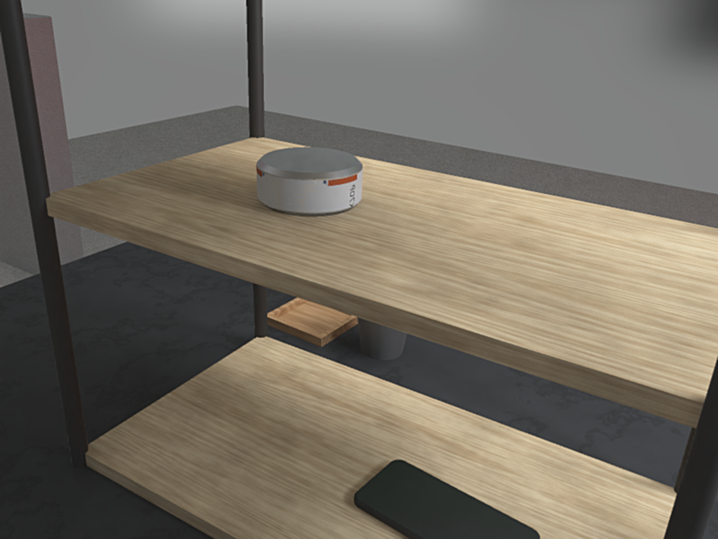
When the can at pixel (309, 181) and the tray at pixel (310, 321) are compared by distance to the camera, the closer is the can.
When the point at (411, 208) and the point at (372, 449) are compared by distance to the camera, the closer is the point at (411, 208).
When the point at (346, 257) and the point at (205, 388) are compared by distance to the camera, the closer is the point at (346, 257).
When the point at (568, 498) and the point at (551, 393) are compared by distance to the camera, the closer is the point at (568, 498).
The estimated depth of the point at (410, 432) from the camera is 69.1 cm.
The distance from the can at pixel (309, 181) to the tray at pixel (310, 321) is 43.1 cm.
